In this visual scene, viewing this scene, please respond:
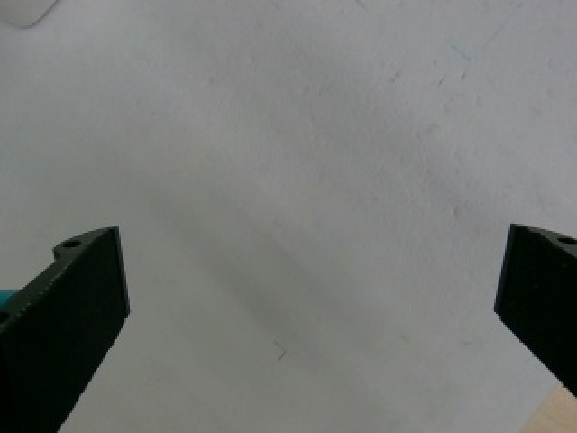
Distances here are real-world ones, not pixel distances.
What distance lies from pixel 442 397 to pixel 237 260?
106mm

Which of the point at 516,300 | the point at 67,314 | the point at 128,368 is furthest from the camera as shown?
the point at 128,368

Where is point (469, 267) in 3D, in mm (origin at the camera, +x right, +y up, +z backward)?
(78, -22, -173)

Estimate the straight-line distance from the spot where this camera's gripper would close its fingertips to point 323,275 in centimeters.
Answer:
5.9

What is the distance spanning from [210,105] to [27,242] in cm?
9.6

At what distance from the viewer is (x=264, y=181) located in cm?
16.6

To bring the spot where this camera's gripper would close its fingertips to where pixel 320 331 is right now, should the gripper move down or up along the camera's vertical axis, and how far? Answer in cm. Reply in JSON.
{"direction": "down", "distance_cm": 4.2}

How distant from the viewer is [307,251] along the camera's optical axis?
167 millimetres

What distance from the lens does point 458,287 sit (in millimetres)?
172

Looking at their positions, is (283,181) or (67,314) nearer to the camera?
(67,314)

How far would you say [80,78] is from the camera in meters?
0.160

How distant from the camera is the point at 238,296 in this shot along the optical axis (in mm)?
164

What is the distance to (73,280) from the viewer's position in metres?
0.074

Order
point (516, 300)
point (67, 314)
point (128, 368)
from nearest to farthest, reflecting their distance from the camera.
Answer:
1. point (67, 314)
2. point (516, 300)
3. point (128, 368)

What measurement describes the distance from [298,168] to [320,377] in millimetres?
89

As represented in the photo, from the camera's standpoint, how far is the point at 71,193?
6.27 inches

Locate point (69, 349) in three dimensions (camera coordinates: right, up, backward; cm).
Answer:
(-4.1, -2.5, -7.2)

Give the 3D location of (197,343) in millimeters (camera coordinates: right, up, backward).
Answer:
(-38, -53, -163)

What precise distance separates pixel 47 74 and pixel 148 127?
0.048 meters

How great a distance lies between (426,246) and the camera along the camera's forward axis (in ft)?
0.562

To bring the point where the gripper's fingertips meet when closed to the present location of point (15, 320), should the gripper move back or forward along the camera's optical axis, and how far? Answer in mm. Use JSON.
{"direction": "back", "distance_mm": 56}

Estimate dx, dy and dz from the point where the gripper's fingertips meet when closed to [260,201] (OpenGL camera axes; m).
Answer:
(-0.015, 0.013, -0.053)

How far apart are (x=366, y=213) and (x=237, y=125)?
0.219 feet

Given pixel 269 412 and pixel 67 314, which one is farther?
pixel 269 412

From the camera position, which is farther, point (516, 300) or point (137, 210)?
point (137, 210)

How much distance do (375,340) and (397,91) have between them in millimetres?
107

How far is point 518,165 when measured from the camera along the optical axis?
175 millimetres
